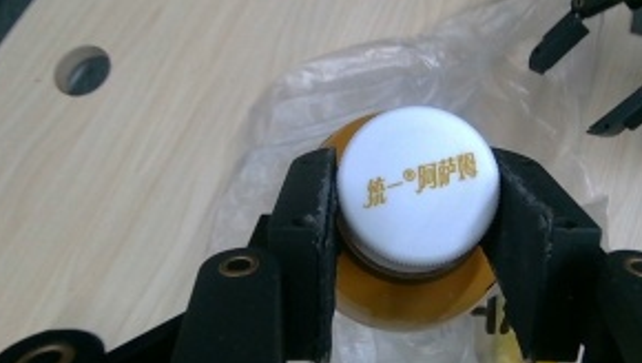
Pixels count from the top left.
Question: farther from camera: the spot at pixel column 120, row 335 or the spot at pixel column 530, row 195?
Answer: the spot at pixel column 120, row 335

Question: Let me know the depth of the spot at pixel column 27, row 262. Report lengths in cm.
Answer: about 39 centimeters

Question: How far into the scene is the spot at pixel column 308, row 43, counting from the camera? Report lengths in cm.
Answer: about 41 centimeters

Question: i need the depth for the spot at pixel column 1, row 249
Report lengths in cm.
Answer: about 40 centimeters

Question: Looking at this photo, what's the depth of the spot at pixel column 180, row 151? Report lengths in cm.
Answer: about 40 centimeters

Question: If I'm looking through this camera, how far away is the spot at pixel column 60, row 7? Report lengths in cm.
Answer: about 45 centimeters

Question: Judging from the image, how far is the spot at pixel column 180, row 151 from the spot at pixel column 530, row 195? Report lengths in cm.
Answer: about 35 centimeters

